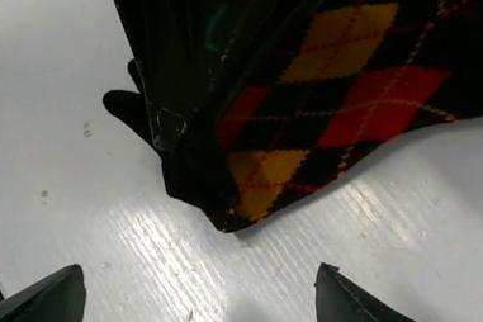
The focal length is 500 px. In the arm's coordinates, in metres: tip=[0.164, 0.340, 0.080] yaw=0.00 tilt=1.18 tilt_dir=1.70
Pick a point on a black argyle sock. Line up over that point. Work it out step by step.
Black argyle sock: pixel (370, 57)
Spot straight below the gripper: (258, 305)
Gap right in the picture: about 0.056 m
Gap up in the picture: about 0.105 m
Picture right, in the arm's axes = (cos(yaw), sin(yaw)) = (cos(0.00), sin(0.00)) = (1.000, 0.000)
Picture up, in the arm's axes = (-sin(yaw), cos(yaw)) = (0.000, 1.000)
Move = gap right * picture right + gap up * picture up = 0.056 * (1.000, 0.000) + 0.105 * (0.000, 1.000) = (0.056, 0.105) m
Target = tip + move = (0.164, 0.340) + (0.056, 0.105) = (0.220, 0.445) m
Length of the move = sqrt(0.056^2 + 0.105^2) = 0.119 m
Lined up to begin with (within 0.02 m)? 0.119 >= 0.02, so no
